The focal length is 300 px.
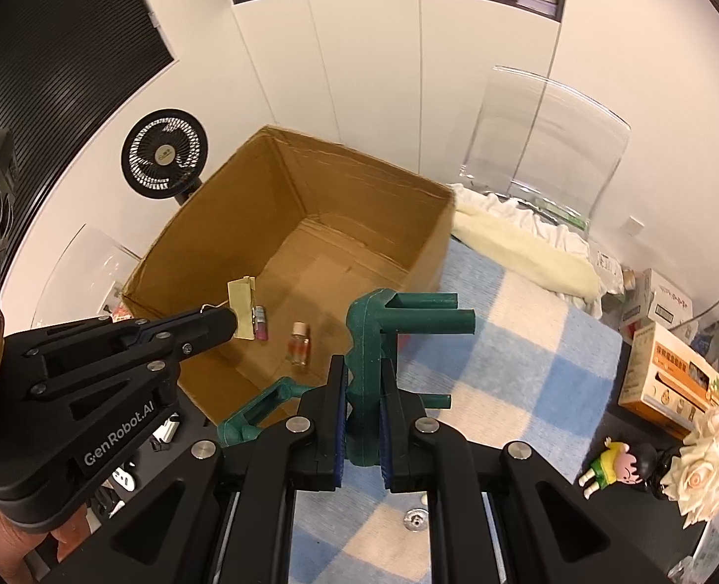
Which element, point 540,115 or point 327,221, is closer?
point 327,221

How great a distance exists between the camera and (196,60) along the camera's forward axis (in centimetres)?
86.9

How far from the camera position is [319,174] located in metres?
0.400

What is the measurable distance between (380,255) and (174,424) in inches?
17.76

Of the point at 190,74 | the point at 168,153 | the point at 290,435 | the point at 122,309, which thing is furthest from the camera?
the point at 190,74

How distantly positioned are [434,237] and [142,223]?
1366mm

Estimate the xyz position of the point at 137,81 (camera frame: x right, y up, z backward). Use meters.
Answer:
(-0.846, 0.800, -0.708)

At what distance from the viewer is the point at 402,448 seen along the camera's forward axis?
71 millimetres

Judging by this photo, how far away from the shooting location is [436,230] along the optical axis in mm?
247

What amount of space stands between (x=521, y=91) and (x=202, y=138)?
943mm

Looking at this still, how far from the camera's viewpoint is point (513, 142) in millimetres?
915

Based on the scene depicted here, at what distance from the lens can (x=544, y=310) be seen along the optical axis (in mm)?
423

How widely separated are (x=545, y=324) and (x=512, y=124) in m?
0.808

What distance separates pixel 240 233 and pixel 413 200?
9.97 inches

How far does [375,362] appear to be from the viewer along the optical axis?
0.342 ft

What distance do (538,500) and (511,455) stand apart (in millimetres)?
17

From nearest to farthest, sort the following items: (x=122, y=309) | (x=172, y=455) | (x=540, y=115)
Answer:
(x=172, y=455)
(x=122, y=309)
(x=540, y=115)

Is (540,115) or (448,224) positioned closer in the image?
(448,224)

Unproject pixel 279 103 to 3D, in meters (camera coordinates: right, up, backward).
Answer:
(-0.418, 0.981, -1.330)

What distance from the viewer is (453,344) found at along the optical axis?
42.4 centimetres

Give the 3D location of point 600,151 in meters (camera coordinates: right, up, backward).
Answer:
(0.725, 0.419, -0.624)

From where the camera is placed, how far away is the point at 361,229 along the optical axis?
469 millimetres

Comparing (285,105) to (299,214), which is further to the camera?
(285,105)
